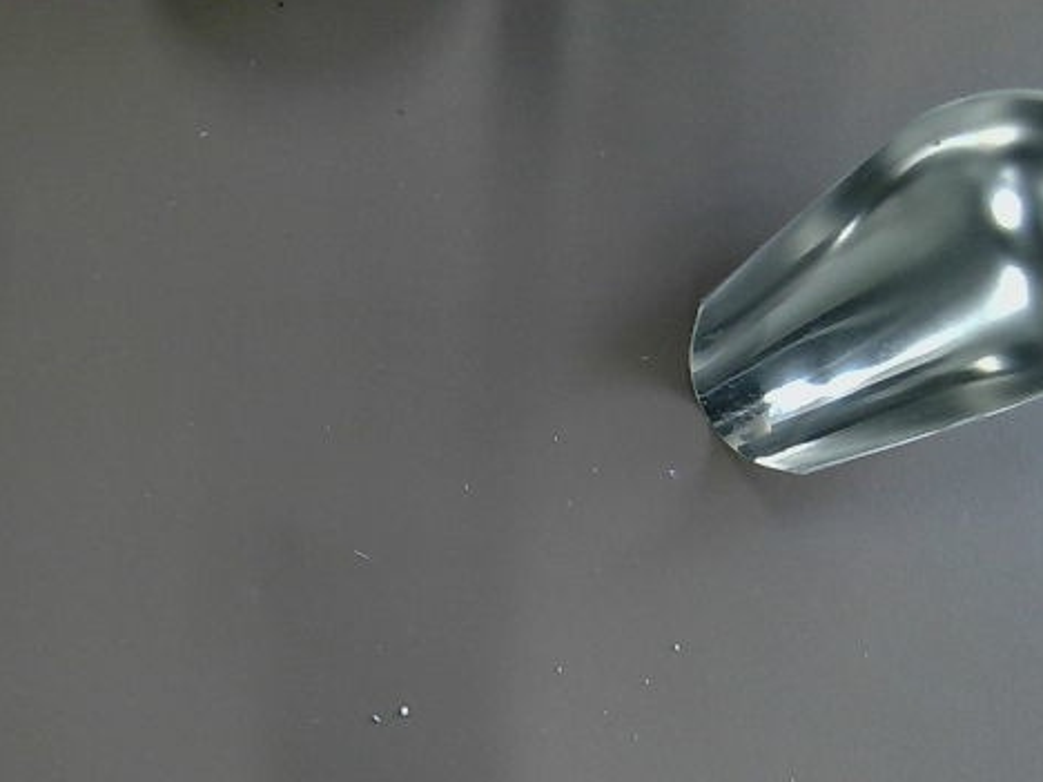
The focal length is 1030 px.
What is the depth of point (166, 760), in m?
0.395
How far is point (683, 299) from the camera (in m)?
0.375
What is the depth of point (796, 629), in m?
0.367
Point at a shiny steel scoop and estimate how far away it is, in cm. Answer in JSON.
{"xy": [975, 266], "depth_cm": 33.5}
